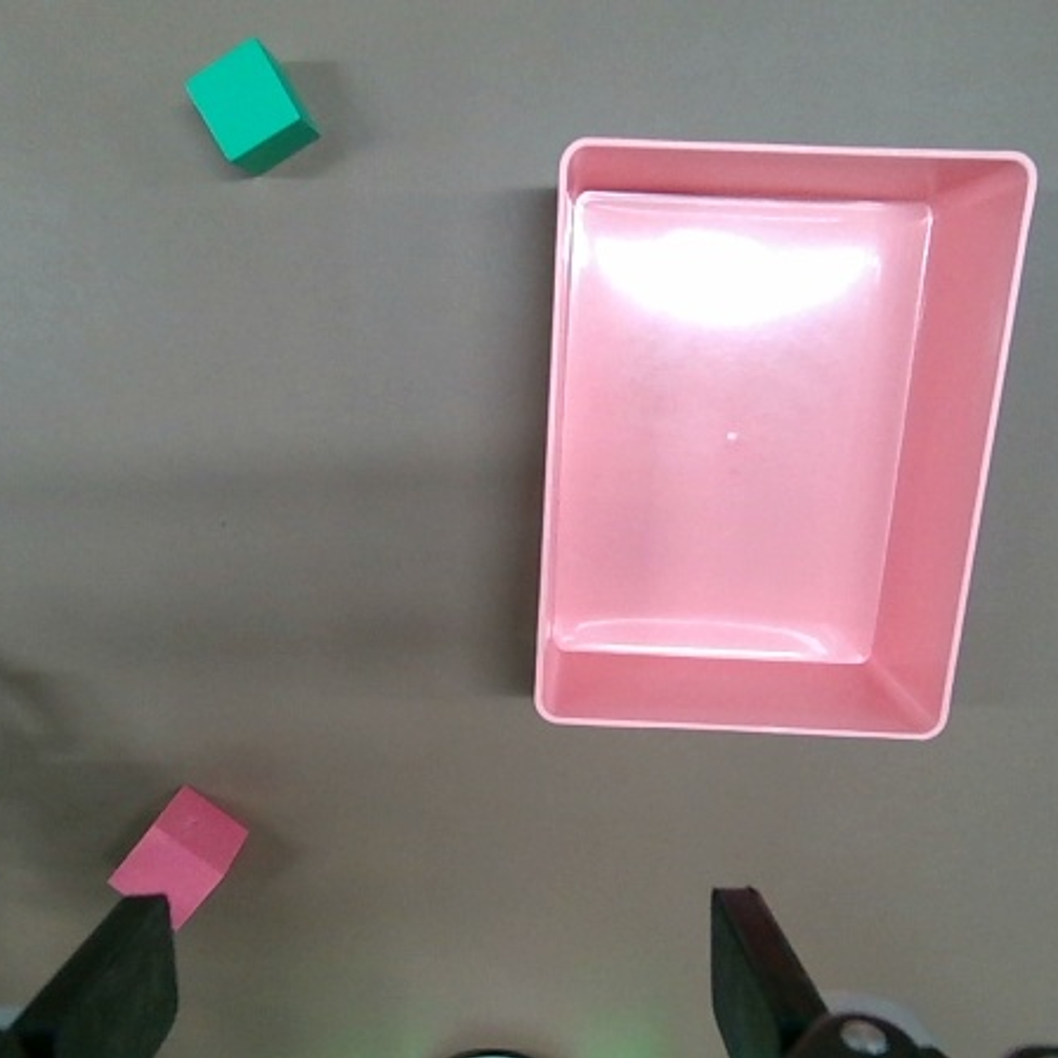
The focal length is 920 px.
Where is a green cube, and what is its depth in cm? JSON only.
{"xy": [258, 123], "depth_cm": 51.4}
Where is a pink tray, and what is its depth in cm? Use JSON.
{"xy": [785, 317], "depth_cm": 57.6}
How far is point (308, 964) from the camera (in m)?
0.715
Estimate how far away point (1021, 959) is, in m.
0.686
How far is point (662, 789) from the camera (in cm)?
66.4
